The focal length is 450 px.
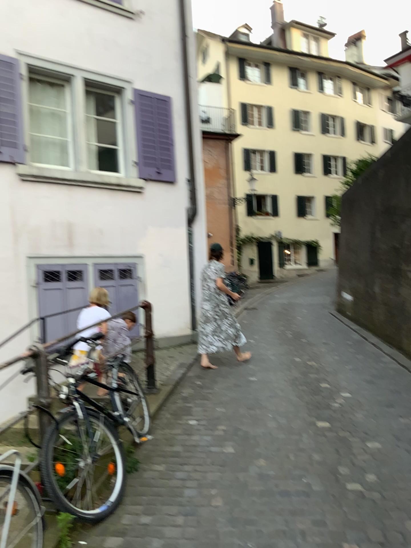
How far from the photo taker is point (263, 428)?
12.5 ft

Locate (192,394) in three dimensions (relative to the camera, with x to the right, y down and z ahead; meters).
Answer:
(-0.14, 1.26, 4.72)

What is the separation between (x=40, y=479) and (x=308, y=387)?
3.09 m

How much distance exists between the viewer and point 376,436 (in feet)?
11.8

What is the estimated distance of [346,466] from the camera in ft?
10.2

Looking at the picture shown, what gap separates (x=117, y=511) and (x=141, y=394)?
4.31 feet

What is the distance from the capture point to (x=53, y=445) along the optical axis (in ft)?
9.38

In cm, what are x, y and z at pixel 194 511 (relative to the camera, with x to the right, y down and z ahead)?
(-7, 139, 264)

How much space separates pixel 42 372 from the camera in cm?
273

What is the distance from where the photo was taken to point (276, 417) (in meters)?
4.03

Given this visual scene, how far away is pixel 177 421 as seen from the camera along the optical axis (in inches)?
157

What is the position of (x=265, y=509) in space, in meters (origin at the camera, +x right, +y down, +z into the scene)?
(0.34, 1.38, 2.64)

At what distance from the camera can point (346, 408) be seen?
417cm

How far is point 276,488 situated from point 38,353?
1.70 m

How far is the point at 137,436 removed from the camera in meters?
3.62
